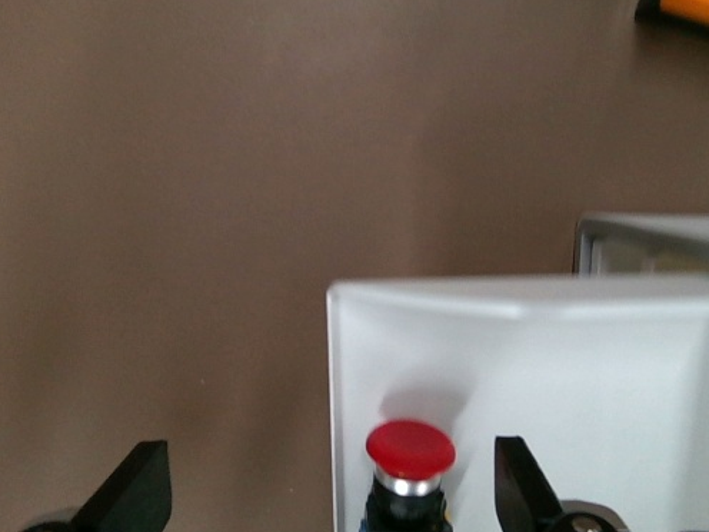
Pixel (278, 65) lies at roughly 0.369 m from the camera.
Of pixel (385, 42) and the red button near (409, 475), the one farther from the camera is pixel (385, 42).
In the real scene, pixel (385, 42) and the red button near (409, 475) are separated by 0.272 m, point to point.
